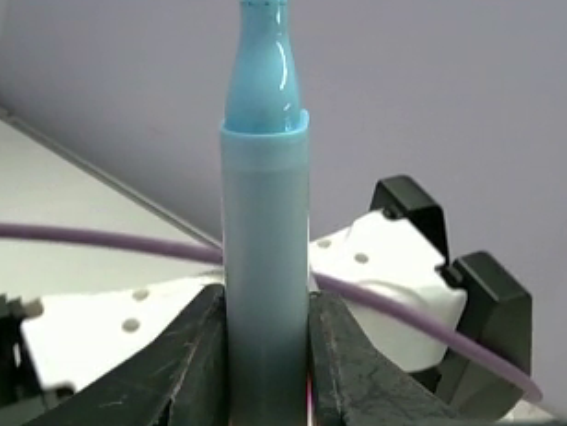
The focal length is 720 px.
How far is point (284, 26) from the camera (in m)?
0.114
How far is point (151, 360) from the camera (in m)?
0.102
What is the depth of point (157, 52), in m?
0.922
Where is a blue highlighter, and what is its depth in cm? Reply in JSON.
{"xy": [264, 130], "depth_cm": 11.4}
